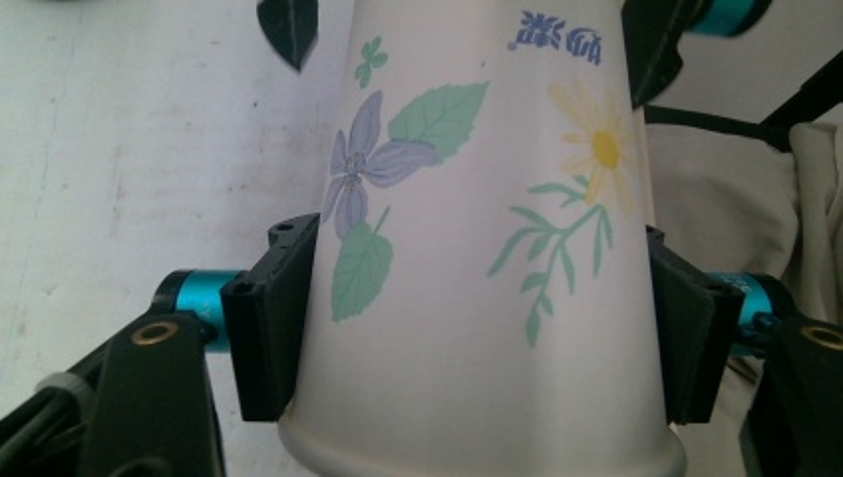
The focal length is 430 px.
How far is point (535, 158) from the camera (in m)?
0.067
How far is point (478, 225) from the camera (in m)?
0.065
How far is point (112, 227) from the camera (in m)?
0.211
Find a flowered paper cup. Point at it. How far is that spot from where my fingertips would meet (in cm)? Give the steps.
Where the fingertips would meet: pixel (458, 267), depth ~ 11.4 cm
Flowered paper cup: pixel (478, 247), depth ~ 6.4 cm
Ahead = object depth - fingertip depth = 6.4 - 11.4 = -5.0 cm
Right of the fingertips ~ -0.1 cm
Down from the fingertips ~ -0.6 cm
Straight-line distance = sqrt(ahead**2 + right**2 + down**2) = sqrt((-5.0)**2 + (-0.1)**2 + (-0.6)**2) = 5.0 cm
